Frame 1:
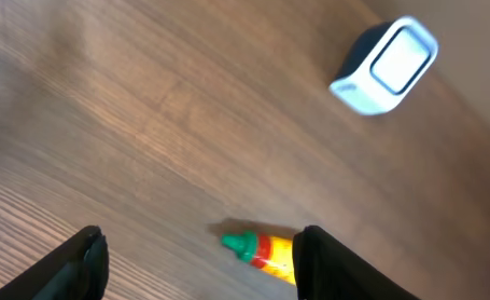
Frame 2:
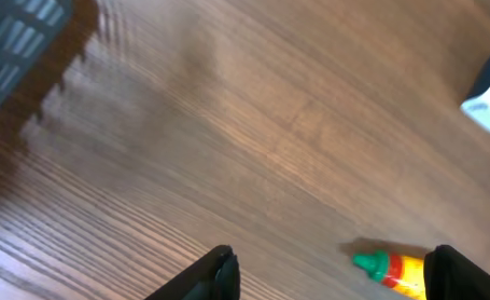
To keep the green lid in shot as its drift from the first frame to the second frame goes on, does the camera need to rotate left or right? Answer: right
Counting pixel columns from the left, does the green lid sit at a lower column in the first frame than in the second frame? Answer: yes
